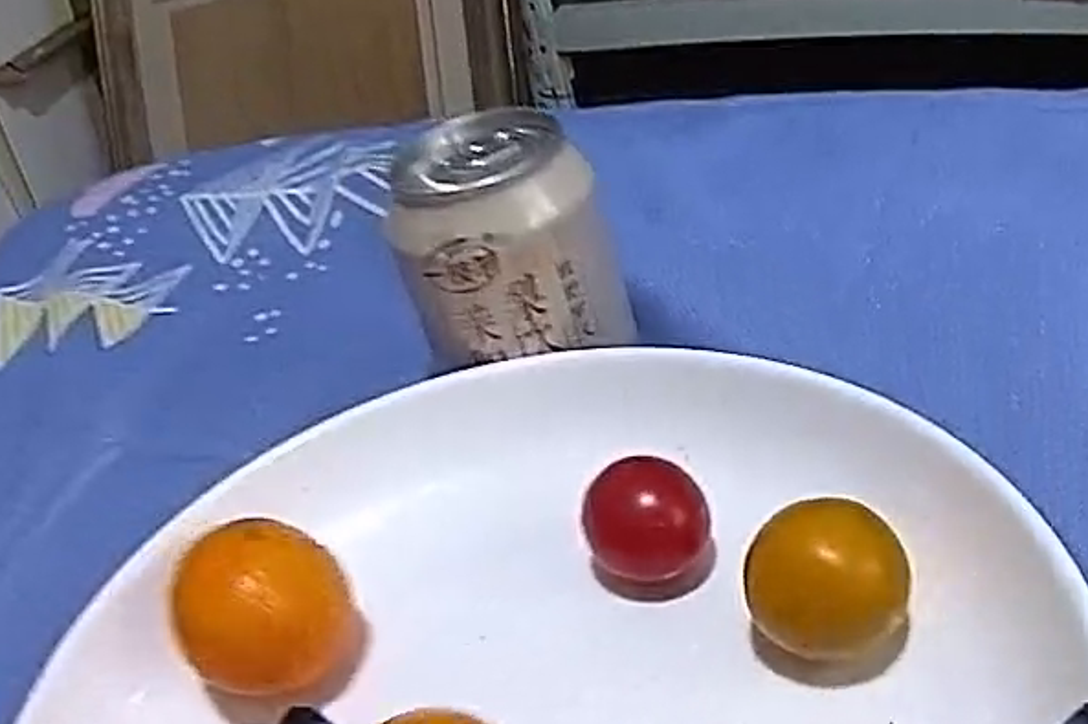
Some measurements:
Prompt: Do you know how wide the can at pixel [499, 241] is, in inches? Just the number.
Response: 2.3

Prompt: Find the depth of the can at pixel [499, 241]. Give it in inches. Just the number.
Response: 12.1

